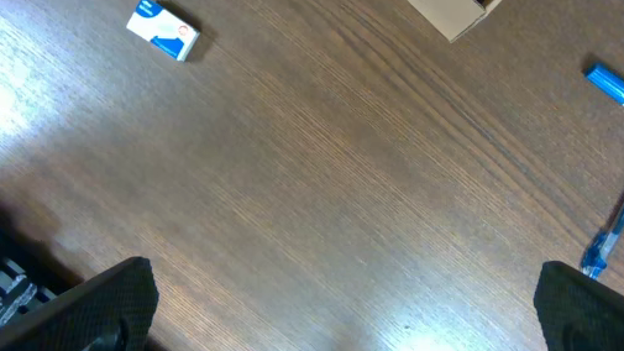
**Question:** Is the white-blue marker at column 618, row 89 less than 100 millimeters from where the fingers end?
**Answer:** no

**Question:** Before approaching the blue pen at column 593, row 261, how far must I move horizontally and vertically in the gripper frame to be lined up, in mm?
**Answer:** 207 right / 168 down

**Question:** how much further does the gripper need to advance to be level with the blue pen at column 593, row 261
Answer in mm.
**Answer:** 190

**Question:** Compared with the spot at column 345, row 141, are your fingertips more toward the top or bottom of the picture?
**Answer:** bottom

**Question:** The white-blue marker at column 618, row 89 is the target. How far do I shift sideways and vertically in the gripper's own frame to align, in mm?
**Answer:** 216 right / 31 down

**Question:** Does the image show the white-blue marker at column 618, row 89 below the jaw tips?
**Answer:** no

